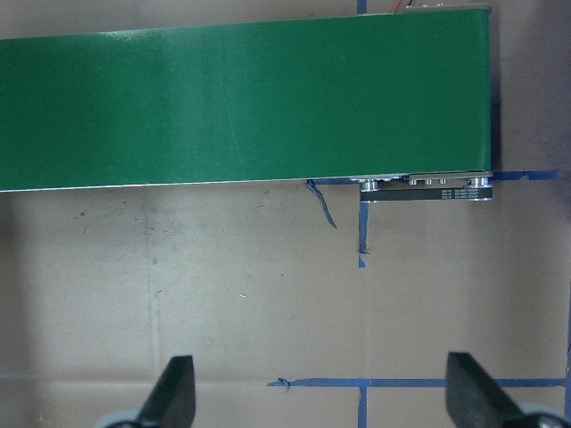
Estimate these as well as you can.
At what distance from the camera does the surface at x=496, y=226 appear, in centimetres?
about 46.8 cm
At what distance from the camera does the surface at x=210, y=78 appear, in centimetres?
about 40.1 cm
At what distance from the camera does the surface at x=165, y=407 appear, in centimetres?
about 11.3 cm
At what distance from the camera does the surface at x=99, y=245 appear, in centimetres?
about 49.2 cm
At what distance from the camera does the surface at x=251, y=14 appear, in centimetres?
about 46.3 cm
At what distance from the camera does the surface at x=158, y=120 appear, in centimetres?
about 40.6 cm
